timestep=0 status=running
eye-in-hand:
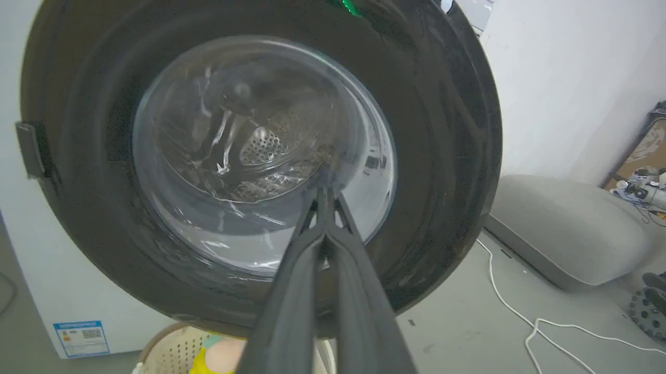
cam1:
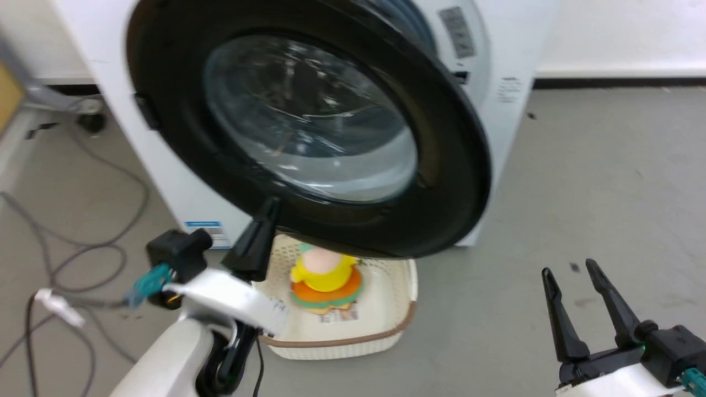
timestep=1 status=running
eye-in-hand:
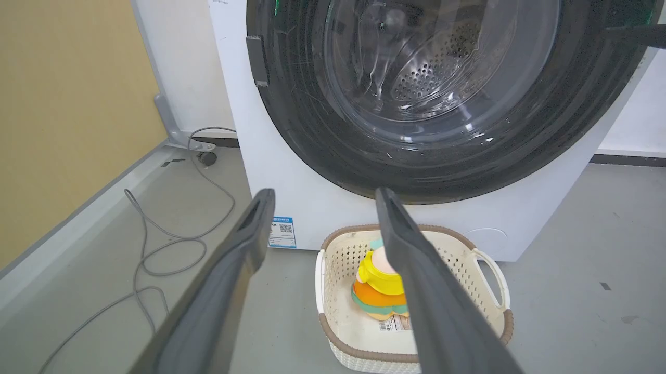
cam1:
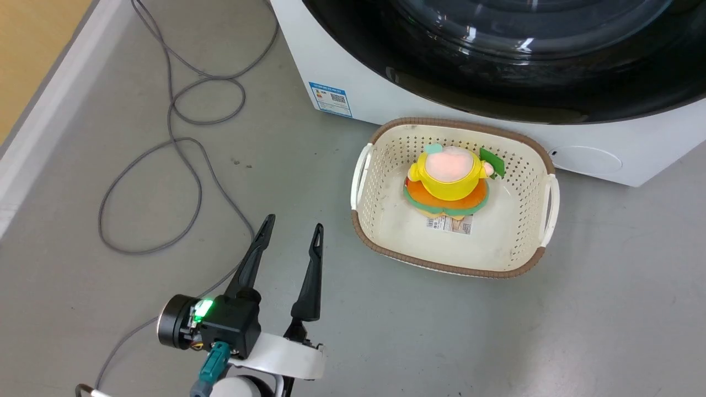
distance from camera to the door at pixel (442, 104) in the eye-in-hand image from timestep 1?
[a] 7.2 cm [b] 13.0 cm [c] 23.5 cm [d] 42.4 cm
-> d
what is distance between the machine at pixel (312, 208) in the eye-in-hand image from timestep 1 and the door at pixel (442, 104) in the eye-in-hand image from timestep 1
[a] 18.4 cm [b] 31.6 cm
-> b
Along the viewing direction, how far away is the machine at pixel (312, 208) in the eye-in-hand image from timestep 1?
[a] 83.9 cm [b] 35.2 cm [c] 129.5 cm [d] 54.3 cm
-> d
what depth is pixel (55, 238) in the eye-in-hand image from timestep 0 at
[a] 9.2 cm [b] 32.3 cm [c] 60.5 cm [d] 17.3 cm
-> b
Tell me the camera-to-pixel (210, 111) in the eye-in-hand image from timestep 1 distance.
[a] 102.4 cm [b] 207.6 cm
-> a
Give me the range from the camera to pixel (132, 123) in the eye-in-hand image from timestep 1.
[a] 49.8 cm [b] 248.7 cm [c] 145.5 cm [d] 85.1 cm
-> d
